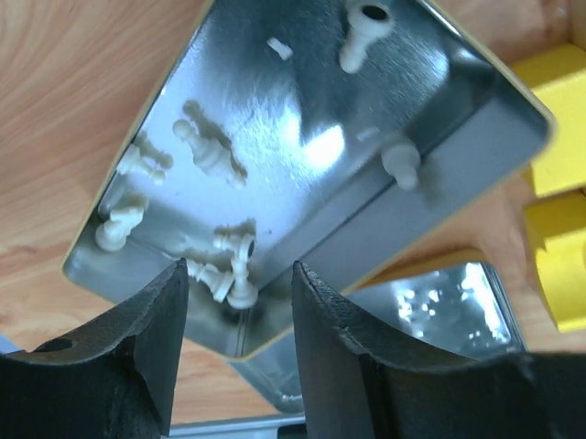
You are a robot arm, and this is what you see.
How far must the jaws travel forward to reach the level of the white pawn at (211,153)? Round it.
7 cm

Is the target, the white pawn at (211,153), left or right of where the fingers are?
left

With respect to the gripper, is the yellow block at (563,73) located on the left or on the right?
right

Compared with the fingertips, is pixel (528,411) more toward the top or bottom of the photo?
bottom

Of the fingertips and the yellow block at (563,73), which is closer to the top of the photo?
the yellow block at (563,73)

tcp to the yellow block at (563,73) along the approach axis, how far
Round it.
5 cm

